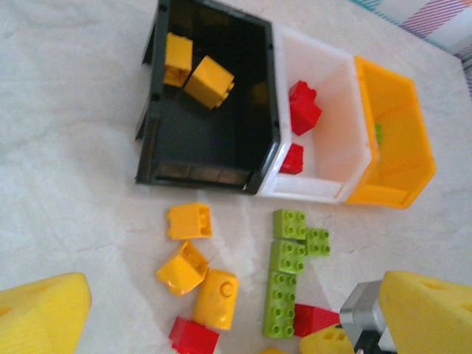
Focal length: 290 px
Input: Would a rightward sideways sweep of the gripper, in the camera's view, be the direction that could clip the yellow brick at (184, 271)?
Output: no
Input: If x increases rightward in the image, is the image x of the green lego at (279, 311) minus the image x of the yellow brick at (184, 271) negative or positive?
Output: positive
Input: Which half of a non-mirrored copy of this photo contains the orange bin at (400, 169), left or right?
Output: right
